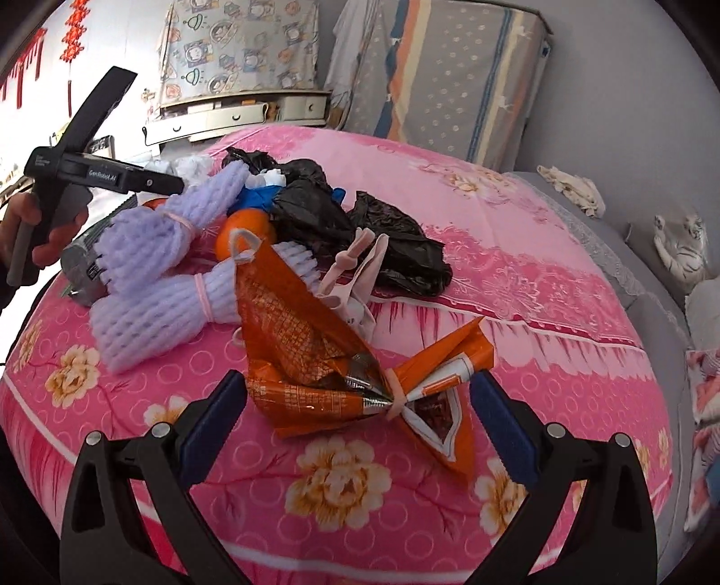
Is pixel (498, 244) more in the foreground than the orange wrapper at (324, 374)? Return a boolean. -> False
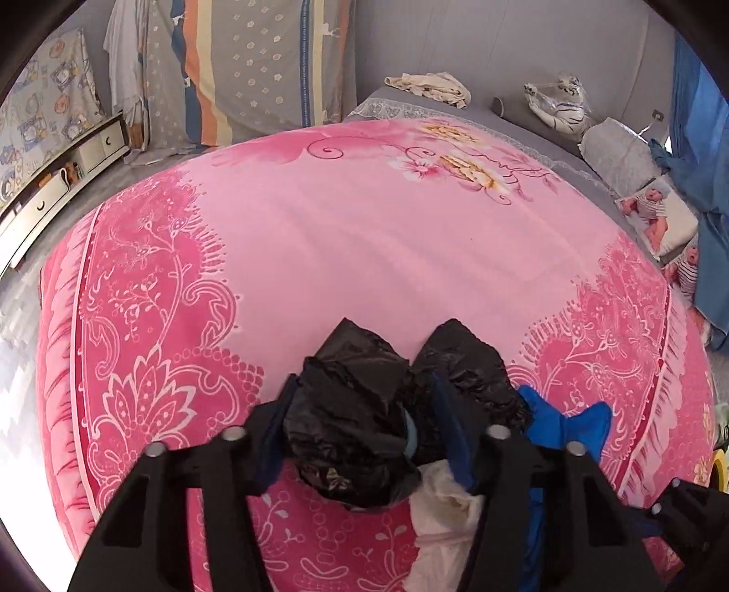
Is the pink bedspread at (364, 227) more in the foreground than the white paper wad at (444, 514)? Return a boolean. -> False
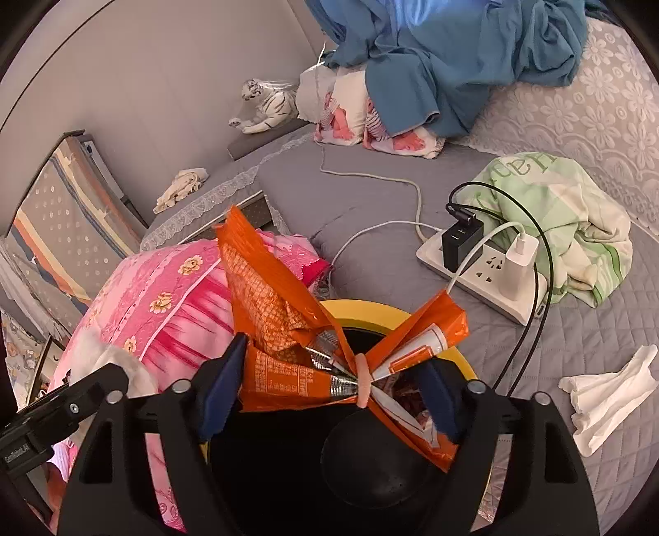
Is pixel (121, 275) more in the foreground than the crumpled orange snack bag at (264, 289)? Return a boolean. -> False
